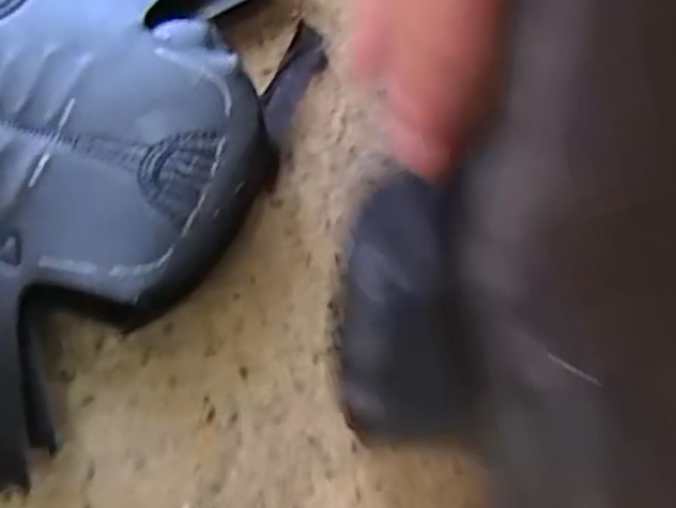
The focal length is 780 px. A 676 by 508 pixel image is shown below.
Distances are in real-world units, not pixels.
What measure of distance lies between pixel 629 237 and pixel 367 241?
0.251ft

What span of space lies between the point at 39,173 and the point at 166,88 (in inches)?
1.89

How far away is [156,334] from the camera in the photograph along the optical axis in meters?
0.24

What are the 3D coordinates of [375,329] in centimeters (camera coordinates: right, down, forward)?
(1.0, 2.2, 22.3)

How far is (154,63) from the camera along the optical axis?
25.0 cm

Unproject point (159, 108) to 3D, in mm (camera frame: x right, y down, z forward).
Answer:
(-55, -45, 242)

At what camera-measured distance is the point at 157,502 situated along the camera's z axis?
8.82 inches

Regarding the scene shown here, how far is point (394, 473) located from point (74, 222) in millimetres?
121

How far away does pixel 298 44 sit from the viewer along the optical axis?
276 millimetres

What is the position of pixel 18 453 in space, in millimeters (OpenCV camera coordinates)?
(-97, 60, 225)

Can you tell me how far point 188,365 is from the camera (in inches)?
9.42

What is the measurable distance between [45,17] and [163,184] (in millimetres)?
77

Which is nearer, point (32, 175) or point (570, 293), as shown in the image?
point (570, 293)

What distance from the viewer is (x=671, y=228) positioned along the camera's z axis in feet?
0.60

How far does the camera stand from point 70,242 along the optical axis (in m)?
0.23

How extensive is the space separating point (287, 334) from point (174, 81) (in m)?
0.09

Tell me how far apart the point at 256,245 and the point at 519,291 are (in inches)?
3.82

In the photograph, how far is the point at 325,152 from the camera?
0.27 metres

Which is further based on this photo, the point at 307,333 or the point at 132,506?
the point at 307,333

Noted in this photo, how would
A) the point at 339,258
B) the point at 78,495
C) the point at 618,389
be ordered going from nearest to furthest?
the point at 618,389 → the point at 78,495 → the point at 339,258

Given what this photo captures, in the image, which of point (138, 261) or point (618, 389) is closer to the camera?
point (618, 389)

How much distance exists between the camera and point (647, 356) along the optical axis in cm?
18.3

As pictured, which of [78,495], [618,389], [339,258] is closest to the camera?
[618,389]
